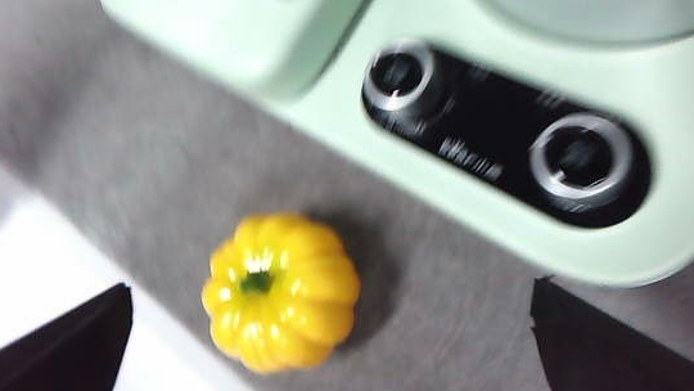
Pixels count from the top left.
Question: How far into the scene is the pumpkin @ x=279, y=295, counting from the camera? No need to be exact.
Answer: 28 cm

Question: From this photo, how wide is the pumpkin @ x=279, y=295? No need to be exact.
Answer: 8 cm

